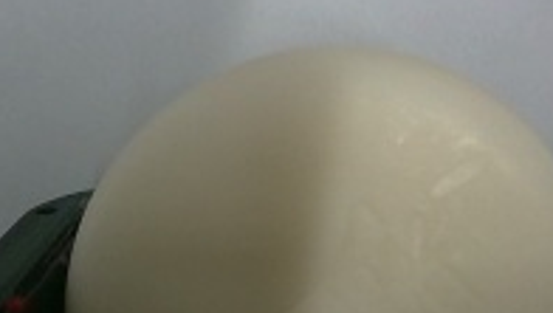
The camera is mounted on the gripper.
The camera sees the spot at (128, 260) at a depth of seven centimetres.
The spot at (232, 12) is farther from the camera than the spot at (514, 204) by three centimetres.
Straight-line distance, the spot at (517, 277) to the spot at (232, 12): six centimetres.
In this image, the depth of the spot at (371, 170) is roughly seven centimetres.
